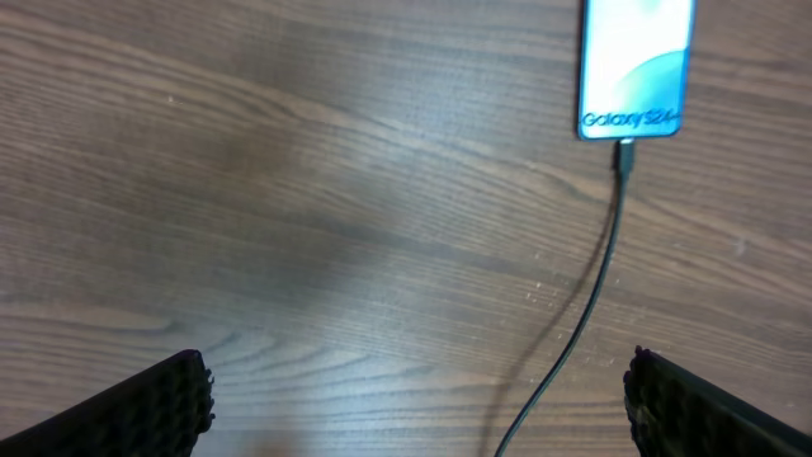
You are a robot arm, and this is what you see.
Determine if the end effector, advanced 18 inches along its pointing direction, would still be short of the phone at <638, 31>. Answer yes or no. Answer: no
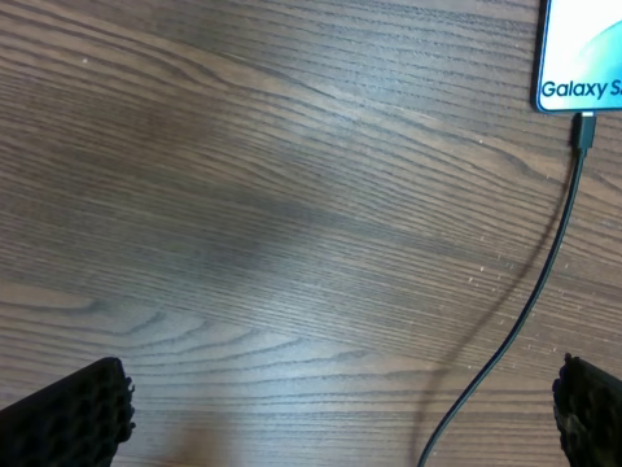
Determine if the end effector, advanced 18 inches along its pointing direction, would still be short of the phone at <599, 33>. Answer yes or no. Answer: no
